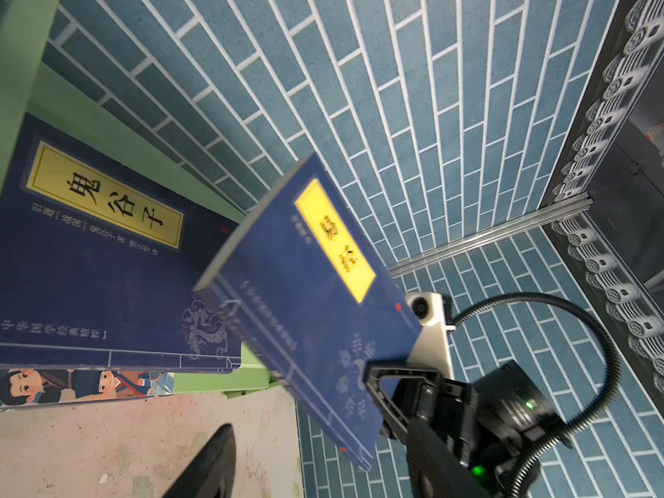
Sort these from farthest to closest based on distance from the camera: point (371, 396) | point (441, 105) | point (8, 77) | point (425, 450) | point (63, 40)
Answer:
point (441, 105) > point (63, 40) > point (371, 396) > point (8, 77) > point (425, 450)

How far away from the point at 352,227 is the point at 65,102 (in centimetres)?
23.3

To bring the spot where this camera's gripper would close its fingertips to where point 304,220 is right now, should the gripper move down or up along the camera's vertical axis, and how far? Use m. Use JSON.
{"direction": "up", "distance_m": 0.073}

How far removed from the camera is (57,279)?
0.480 feet

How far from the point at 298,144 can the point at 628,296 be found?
827mm

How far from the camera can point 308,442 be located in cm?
83.2

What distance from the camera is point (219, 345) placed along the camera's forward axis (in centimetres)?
22.1

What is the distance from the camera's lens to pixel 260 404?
68.8 cm

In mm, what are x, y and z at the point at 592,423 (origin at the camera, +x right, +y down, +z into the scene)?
(574, 360, 613)

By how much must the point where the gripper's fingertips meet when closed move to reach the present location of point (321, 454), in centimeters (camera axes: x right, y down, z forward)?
(-2.8, 52.9, 71.7)

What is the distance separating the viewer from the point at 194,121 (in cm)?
43.8

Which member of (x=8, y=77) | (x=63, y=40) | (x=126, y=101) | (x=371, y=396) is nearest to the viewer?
(x=8, y=77)

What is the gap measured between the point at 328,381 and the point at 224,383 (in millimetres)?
352

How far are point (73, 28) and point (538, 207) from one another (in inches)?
39.56

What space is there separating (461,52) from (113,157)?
1.507 ft

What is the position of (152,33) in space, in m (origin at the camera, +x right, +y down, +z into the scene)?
(-0.216, -0.240, 0.347)

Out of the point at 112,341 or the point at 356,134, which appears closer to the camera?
the point at 112,341

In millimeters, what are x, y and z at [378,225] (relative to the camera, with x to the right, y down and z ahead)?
(119, -53, 747)

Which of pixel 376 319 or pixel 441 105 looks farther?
pixel 441 105

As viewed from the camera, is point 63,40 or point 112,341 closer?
point 112,341

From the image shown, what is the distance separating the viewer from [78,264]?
0.156m

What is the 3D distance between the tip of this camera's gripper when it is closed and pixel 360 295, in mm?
120

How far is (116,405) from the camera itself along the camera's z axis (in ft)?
1.298

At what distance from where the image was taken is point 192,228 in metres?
0.229

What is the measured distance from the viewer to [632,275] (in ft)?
2.290

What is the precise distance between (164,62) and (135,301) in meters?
0.335

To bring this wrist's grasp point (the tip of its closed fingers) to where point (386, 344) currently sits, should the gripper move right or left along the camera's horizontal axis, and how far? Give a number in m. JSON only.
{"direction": "right", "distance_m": 0.047}
